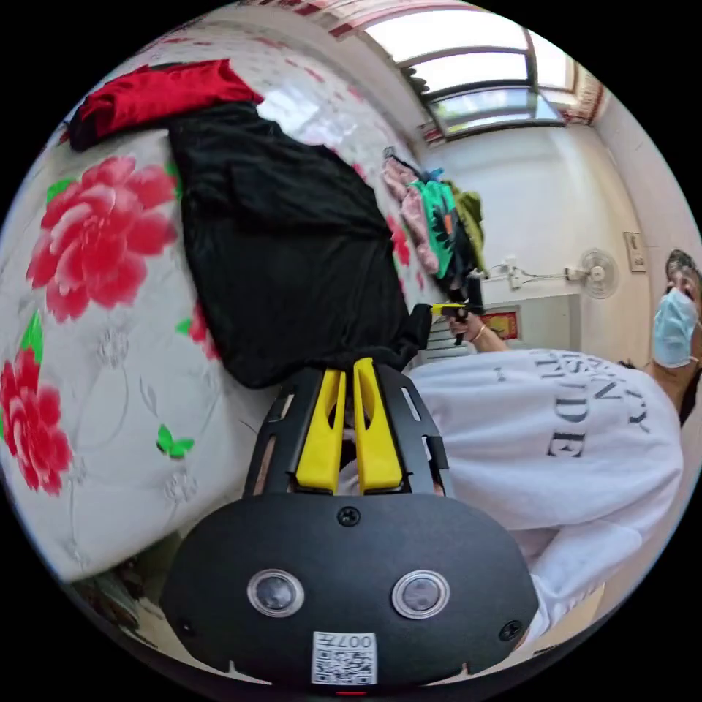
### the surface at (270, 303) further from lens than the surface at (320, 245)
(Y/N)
N

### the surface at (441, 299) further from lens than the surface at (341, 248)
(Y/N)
Y

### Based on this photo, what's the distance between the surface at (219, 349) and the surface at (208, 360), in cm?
About 1.9 cm apart.

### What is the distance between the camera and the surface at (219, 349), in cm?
That's 20.2 cm.

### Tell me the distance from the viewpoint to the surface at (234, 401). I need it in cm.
It's roughly 20.7 cm from the lens.

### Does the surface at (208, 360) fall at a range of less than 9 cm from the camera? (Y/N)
N

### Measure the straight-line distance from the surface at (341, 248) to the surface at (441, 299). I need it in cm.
They're about 93.5 cm apart.

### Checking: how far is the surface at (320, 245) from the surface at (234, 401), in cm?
30.5 cm or so.

